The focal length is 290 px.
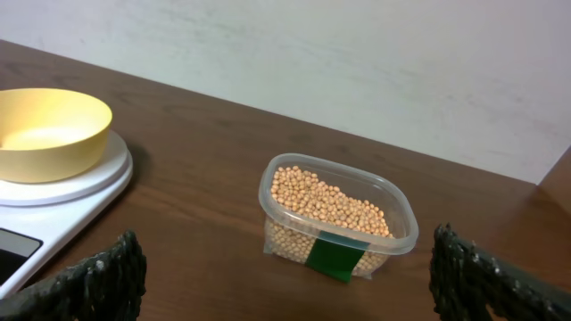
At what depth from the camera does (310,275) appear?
0.29 m

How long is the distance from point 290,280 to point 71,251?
20.2 centimetres

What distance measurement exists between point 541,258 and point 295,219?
37.6 centimetres

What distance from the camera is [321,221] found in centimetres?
25.5

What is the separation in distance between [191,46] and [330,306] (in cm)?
51.6

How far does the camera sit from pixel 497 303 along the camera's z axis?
69 mm

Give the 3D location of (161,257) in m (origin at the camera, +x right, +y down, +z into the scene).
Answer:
(-0.114, 0.093, 0.272)

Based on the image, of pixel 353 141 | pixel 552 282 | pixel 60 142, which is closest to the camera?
pixel 60 142

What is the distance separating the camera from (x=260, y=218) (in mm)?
344

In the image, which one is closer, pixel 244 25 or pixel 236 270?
pixel 236 270

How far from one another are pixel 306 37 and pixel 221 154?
0.904 feet

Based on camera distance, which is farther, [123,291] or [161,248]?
[161,248]

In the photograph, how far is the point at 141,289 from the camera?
3.63 inches

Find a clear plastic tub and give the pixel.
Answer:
[406,227]

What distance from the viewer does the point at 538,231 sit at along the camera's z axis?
1.460 feet

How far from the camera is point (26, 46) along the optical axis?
0.61 m

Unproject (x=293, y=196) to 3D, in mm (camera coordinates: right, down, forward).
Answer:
(10, 38, 293)

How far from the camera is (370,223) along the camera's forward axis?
30.9cm

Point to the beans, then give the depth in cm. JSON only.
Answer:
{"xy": [326, 201], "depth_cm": 31.6}
